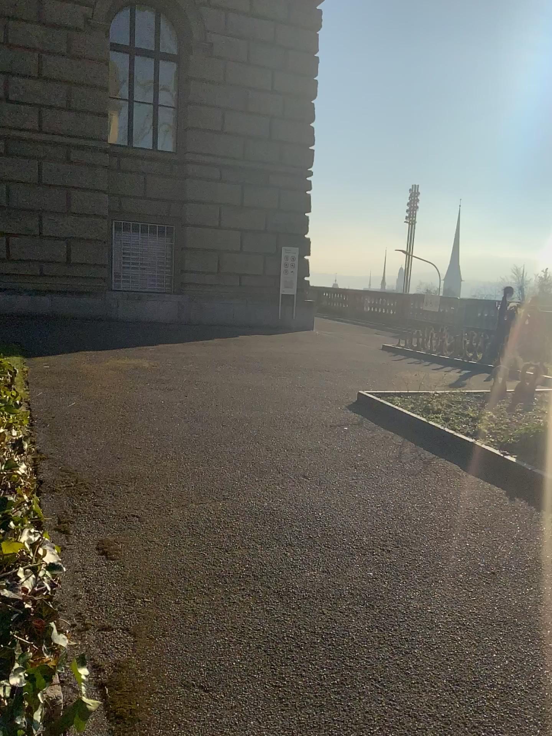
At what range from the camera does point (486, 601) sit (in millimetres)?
2676

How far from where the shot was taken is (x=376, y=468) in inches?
169

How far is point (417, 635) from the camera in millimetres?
2387

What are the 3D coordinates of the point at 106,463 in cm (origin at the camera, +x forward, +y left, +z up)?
(399, 110, -67)

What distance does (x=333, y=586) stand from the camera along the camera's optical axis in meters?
2.70

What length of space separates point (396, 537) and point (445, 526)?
0.37m

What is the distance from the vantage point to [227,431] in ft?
16.2

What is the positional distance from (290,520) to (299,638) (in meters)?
1.04

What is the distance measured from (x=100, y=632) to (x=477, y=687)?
137 cm

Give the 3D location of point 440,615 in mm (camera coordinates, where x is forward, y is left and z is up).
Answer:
(2539, -686, -1062)

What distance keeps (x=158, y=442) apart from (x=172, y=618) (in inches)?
86.6

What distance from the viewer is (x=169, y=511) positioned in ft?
10.9

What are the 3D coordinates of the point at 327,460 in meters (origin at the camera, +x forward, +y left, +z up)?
(4.43, -0.38, -0.73)

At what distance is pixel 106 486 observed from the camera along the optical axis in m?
3.61

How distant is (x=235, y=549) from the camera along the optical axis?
297cm

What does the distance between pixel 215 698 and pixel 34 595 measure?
1340mm

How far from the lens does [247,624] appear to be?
2.38m
